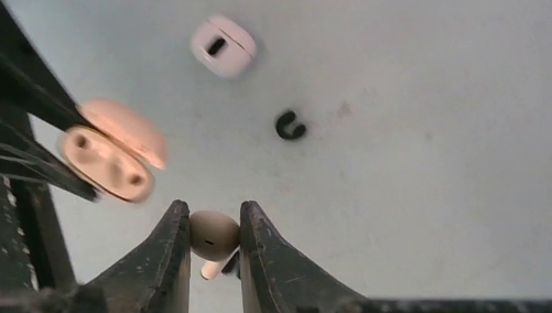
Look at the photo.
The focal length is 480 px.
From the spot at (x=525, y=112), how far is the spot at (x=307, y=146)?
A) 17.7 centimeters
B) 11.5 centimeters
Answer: A) 17.7 centimeters
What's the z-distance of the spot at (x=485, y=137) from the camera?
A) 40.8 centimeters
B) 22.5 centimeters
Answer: A) 40.8 centimeters
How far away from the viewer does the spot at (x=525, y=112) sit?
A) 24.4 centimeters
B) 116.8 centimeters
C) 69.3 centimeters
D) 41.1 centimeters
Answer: D) 41.1 centimeters
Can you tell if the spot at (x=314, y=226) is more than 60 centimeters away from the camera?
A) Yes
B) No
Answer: B) No
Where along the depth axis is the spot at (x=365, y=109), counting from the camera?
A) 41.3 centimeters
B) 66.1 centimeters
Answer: A) 41.3 centimeters
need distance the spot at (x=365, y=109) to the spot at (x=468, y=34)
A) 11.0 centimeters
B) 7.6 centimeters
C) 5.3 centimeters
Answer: A) 11.0 centimeters
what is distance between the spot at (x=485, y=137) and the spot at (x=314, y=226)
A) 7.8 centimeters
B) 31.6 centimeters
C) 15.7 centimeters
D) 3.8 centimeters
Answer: C) 15.7 centimeters
